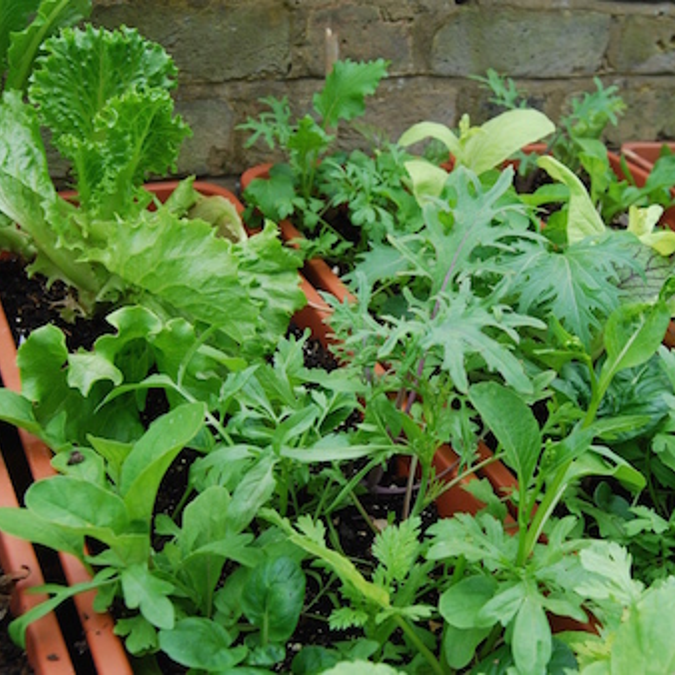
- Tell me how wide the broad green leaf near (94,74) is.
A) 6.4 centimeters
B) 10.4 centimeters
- B
